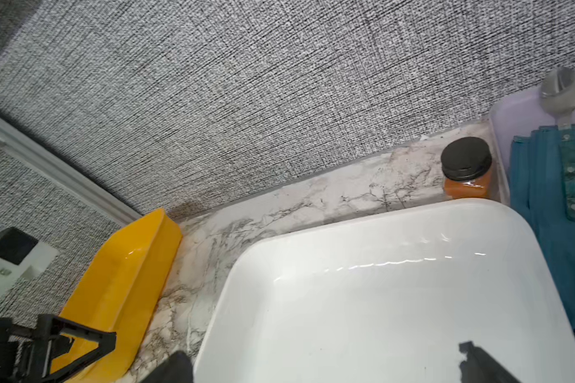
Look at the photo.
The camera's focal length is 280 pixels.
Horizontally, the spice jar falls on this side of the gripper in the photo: right
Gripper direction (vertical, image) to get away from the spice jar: down.
